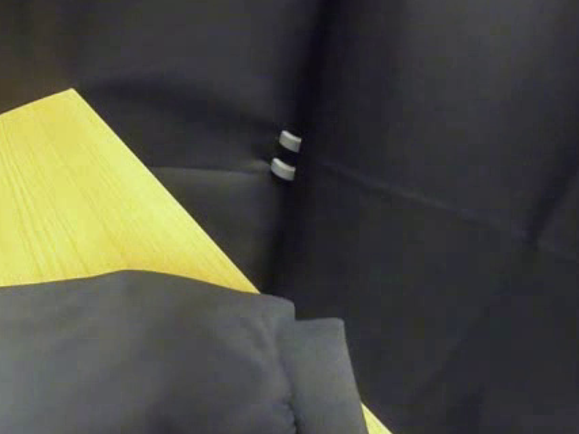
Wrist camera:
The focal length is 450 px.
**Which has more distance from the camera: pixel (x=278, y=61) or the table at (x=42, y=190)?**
Pixel (x=278, y=61)

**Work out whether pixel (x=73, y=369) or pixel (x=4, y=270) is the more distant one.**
Pixel (x=4, y=270)

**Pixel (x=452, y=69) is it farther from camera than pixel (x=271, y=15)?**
Nope

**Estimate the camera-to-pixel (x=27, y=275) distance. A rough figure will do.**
21 cm

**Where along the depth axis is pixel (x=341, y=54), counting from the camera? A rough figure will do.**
45 cm

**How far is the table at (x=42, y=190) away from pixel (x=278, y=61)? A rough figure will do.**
34 cm

